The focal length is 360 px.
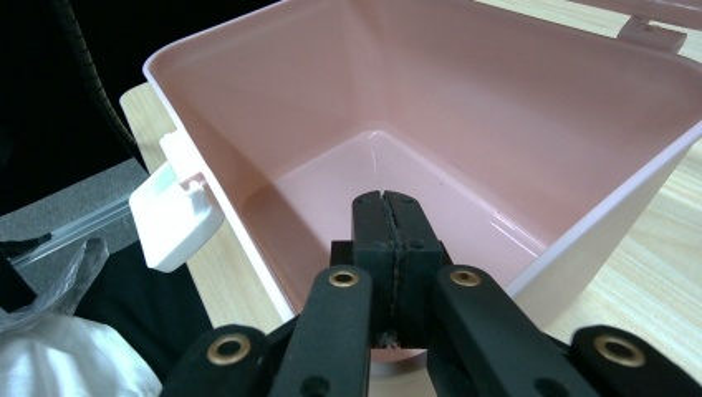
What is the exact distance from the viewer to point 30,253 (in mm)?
1124

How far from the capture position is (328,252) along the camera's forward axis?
0.244 metres

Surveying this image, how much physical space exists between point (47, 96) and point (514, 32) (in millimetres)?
1348

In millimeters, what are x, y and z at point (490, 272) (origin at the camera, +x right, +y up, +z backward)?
(85, -45, -218)

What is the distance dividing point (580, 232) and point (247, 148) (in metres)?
0.234

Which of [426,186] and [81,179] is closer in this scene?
[426,186]

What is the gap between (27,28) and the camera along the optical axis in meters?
0.951

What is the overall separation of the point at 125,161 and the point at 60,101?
11.02 inches

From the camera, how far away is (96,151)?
123.3 centimetres

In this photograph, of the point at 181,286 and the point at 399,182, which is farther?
the point at 181,286

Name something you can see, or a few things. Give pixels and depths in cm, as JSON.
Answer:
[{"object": "box", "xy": [462, 124], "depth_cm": 23.4}, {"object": "latch", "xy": [169, 215], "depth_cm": 13.7}]

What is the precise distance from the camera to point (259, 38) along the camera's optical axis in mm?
226

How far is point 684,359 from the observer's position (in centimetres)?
17.4

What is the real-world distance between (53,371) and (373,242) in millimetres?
296

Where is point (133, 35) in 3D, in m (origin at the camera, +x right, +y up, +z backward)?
(-0.591, 0.443, -0.973)

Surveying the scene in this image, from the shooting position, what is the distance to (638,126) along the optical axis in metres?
0.144

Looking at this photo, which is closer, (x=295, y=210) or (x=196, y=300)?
(x=295, y=210)

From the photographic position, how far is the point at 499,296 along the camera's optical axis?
0.210 feet
